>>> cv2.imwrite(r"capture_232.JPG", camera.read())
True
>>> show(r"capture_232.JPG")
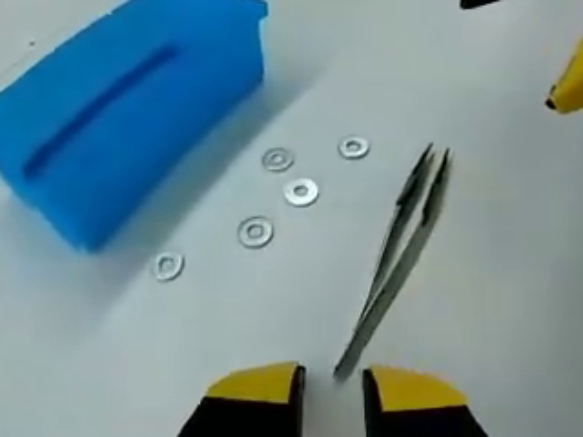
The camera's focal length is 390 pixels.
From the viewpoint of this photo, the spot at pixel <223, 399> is 92 millimeters away.
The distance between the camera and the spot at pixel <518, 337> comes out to 130 millimeters.
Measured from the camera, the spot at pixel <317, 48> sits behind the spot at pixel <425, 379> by 163 millimeters.
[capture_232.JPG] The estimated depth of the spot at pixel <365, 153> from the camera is 194 millimeters.
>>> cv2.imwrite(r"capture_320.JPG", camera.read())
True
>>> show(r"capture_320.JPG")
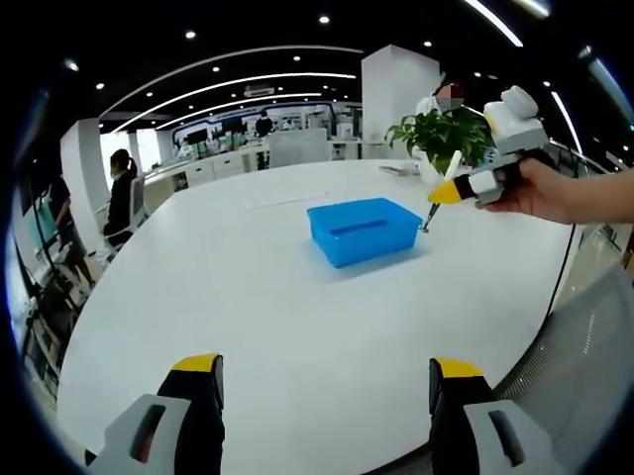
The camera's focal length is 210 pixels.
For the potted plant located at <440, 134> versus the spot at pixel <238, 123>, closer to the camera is the potted plant located at <440, 134>.
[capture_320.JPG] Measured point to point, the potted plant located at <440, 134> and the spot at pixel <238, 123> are 5037 millimeters apart.
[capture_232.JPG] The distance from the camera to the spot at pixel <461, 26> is 267 millimeters.
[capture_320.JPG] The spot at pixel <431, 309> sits 235 millimeters from the camera.
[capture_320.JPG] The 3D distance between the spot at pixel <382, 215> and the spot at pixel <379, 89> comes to 3094 millimeters.
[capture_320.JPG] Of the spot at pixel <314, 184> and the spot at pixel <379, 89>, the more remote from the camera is the spot at pixel <379, 89>.
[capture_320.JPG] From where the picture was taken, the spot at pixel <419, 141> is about 614 millimeters away.
